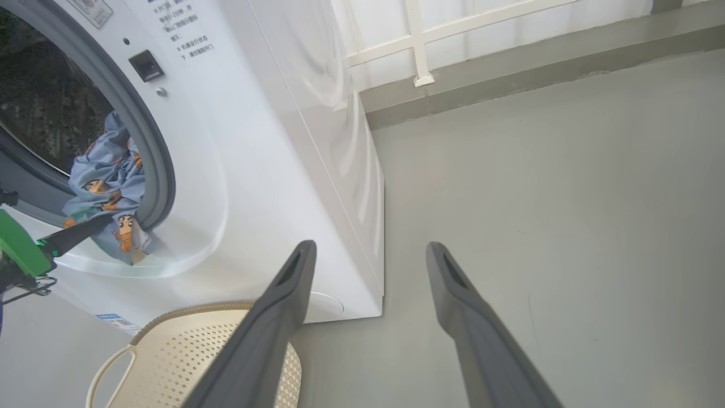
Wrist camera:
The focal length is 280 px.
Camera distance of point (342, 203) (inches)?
13.8
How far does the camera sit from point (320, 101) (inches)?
13.3
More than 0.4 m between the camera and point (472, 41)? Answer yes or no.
Yes.
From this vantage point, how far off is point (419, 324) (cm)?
42.9
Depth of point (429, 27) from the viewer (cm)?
84.1
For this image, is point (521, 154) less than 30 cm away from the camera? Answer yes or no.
No.
